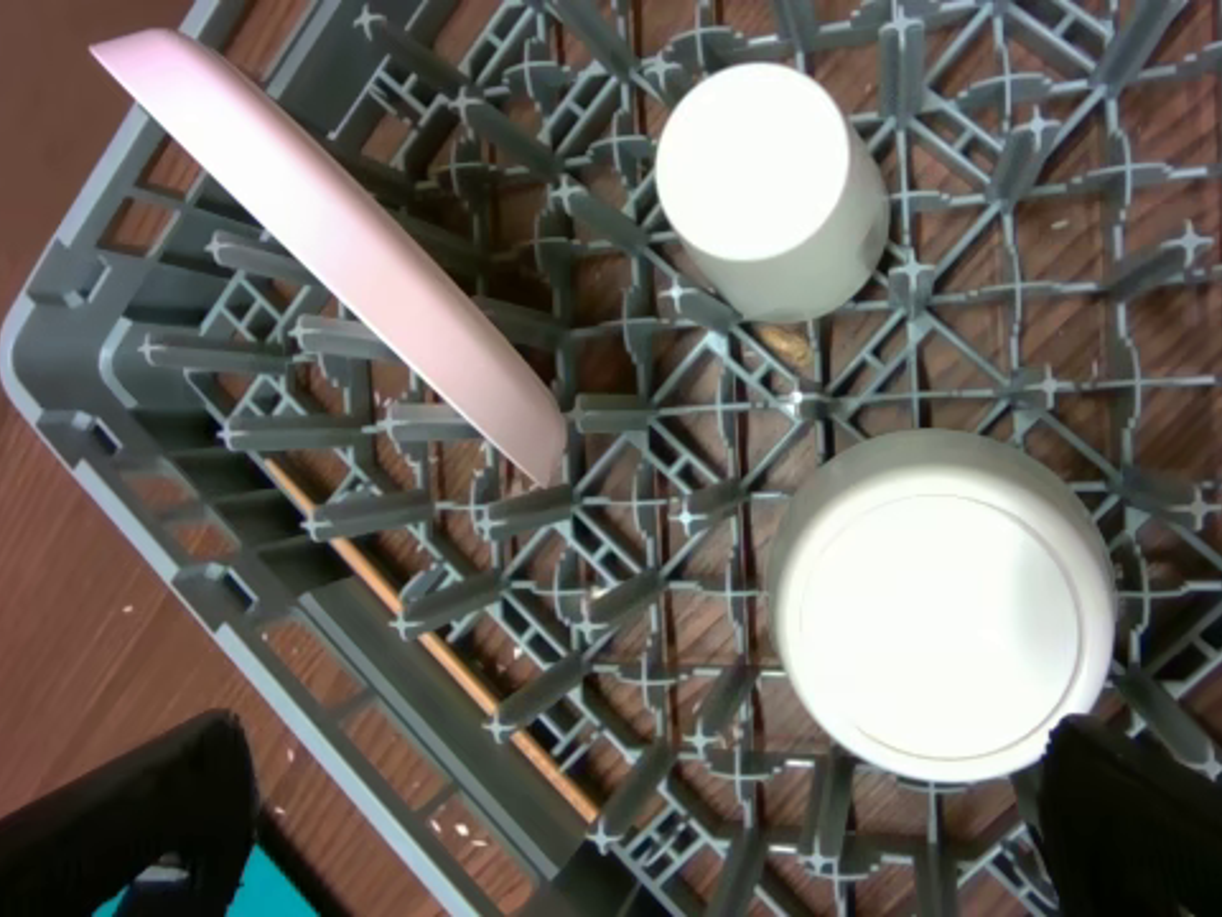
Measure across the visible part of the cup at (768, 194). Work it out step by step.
Real size ≈ 5.6 cm
Endpoints: (688, 248), (855, 137)
Apparent size = sqrt((855 - 688)^2 + (248 - 137)^2) = 201 px
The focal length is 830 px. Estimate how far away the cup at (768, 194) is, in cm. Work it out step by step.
Distance from the camera = focal length * real size / apparent size = 830 * 5.6 / 201 = 23.1 cm
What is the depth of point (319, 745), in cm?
30.5
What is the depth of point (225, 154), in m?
0.189
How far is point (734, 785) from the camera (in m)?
0.359
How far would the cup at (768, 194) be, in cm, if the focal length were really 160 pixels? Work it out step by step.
Distance from the camera = focal length * real size / apparent size = 160 * 5.6 / 201 = 4.5 cm
